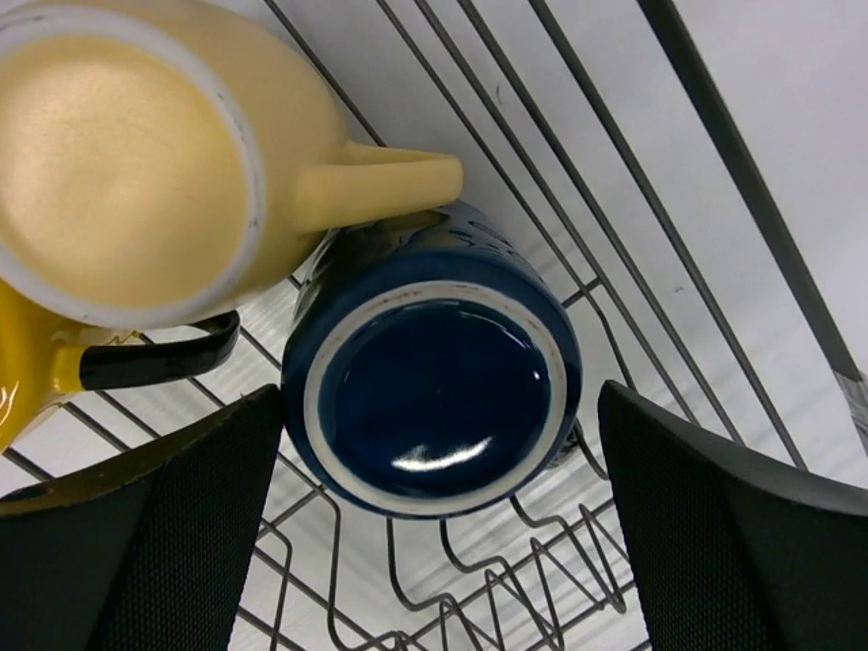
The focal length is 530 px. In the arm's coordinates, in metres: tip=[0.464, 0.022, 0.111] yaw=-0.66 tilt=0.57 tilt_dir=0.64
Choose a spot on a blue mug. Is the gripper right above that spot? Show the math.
Blue mug: at (434, 387)
Spot straight below the gripper: (435, 393)
Offset right in the picture ≈ -0.002 m
Offset up in the picture ≈ 0.006 m
Picture right, in the arm's axes = (cos(yaw), sin(yaw)) = (cos(-0.66), sin(-0.66)) = (0.790, -0.613)
Picture up, in the arm's axes = (-sin(yaw), cos(yaw)) = (0.613, 0.790)
Move = offset right · picture right + offset up · picture up = -0.002 · (0.790, -0.613) + 0.006 · (0.613, 0.790) = (0.002, 0.006) m
Target = tip + move = (0.464, 0.022) + (0.002, 0.006) = (0.466, 0.028) m
Distance to move = √(0.002² + 0.006²) = 0.006 m
Lined up (within 0.02 m)? 0.006 < 0.02, so yes
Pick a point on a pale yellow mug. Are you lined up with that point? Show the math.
Pale yellow mug: at (129, 149)
Spot straight below the gripper: (435, 393)
Offset right in the picture ≈ -0.059 m
Offset up in the picture ≈ 0.067 m
Picture right, in the arm's axes = (cos(yaw), sin(yaw)) = (cos(-0.66), sin(-0.66)) = (0.790, -0.613)
Picture up, in the arm's axes = (-sin(yaw), cos(yaw)) = (0.613, 0.790)
Move = offset right · picture right + offset up · picture up = -0.059 · (0.790, -0.613) + 0.067 · (0.613, 0.790) = (-0.006, 0.089) m
Target = tip + move = (0.464, 0.022) + (-0.006, 0.089) = (0.458, 0.111) m
Distance to move = √((-0.006)² + 0.089²) = 0.089 m
Lined up (within 0.02 m)? 0.089 ≥ 0.02, so no
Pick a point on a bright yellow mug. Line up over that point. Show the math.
Bright yellow mug: at (21, 372)
Spot straight below the gripper: (435, 393)
Offset right in the picture ≈ -0.100 m
Offset up in the picture ≈ 0.018 m
Picture right, in the arm's axes = (cos(yaw), sin(yaw)) = (cos(-0.66), sin(-0.66)) = (0.790, -0.613)
Picture up, in the arm's axes = (-sin(yaw), cos(yaw)) = (0.613, 0.790)
Move = offset right · picture right + offset up · picture up = -0.100 · (0.790, -0.613) + 0.018 · (0.613, 0.790) = (-0.068, 0.076) m
Target = tip + move = (0.464, 0.022) + (-0.068, 0.076) = (0.396, 0.098) m
Distance to move = √((-0.068)² + 0.076²) = 0.102 m
Lined up before the move (within 0.02 m)? 0.102 ≥ 0.02, so no
